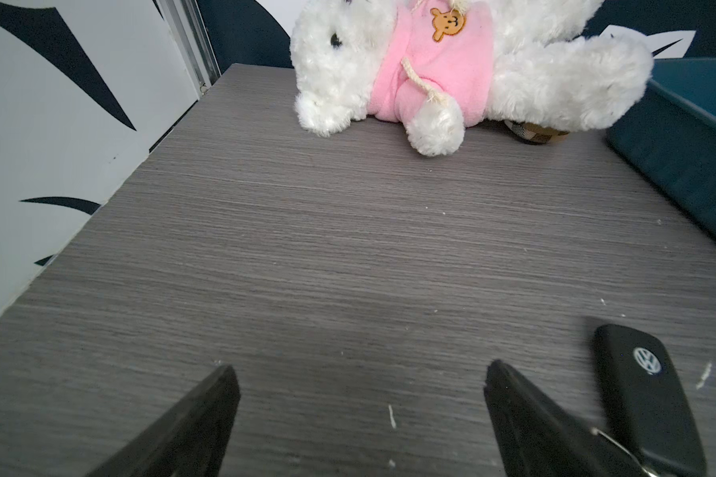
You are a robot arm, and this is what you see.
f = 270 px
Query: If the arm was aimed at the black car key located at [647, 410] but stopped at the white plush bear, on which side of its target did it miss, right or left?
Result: left
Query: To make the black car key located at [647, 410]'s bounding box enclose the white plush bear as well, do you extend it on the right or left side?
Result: left
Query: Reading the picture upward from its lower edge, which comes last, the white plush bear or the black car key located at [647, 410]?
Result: the white plush bear
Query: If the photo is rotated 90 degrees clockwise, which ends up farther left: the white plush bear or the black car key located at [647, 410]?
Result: the black car key
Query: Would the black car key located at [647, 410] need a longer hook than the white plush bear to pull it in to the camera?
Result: no
